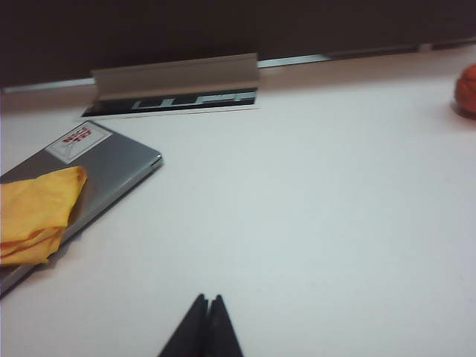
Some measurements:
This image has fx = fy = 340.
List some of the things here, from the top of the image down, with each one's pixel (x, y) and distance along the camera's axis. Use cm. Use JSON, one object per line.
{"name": "gray laptop", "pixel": [114, 163], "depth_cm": 54.1}
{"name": "yellow folded cloth", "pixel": [35, 212], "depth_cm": 45.7}

